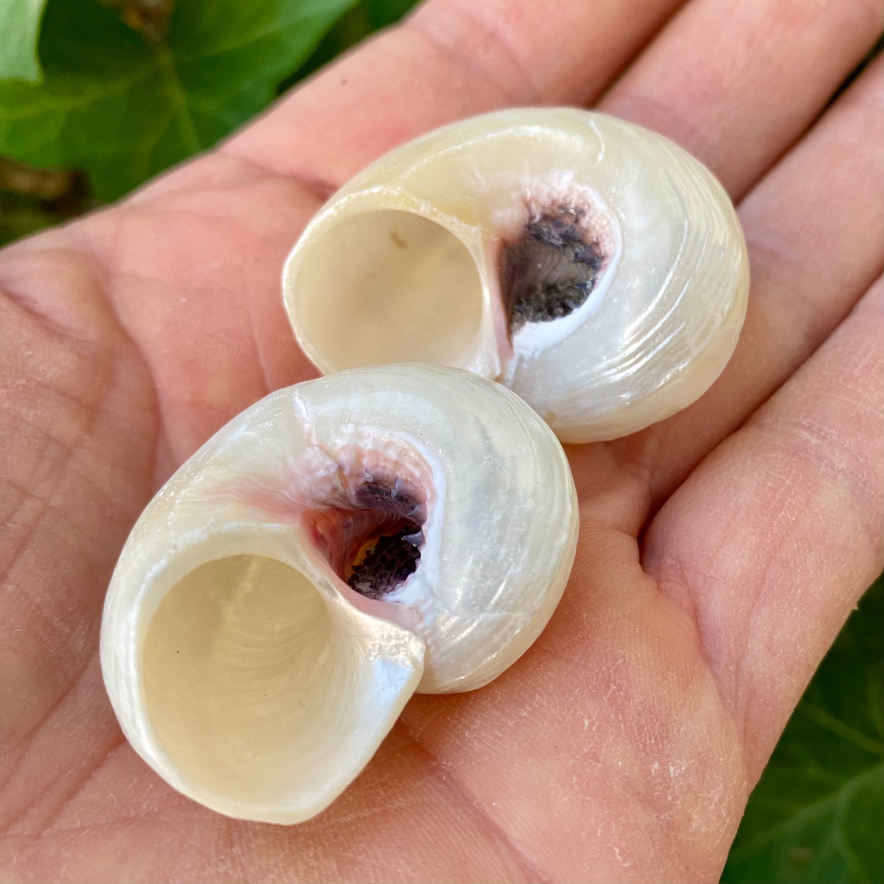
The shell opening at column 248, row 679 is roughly 2.4 cm across.
